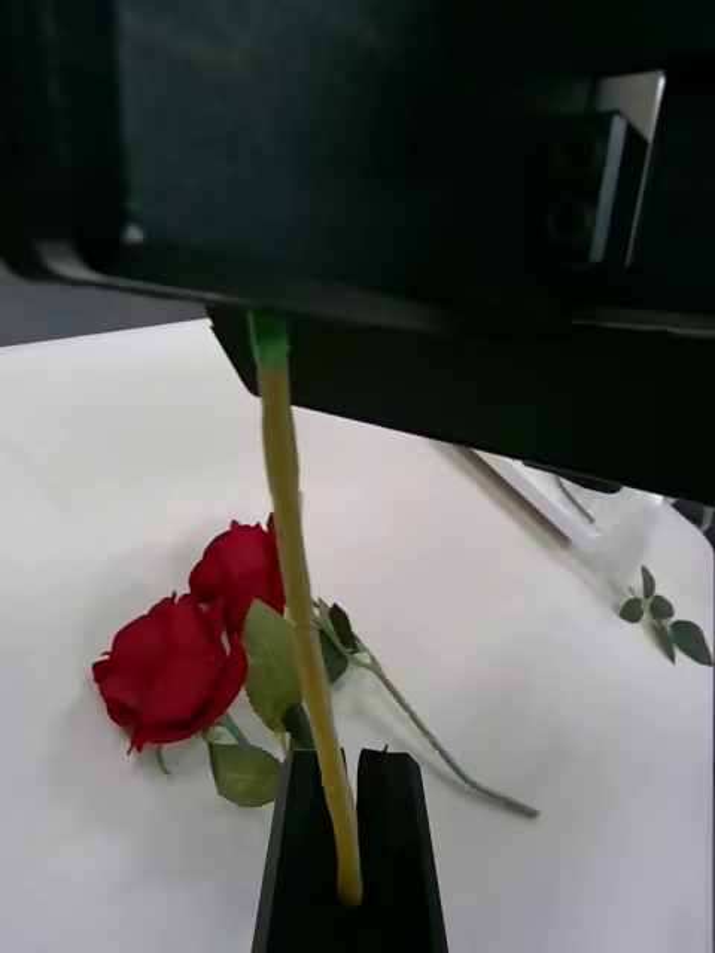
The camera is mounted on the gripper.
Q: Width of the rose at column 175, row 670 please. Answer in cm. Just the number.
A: 7.1
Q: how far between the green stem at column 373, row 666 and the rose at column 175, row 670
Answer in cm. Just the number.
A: 16.3
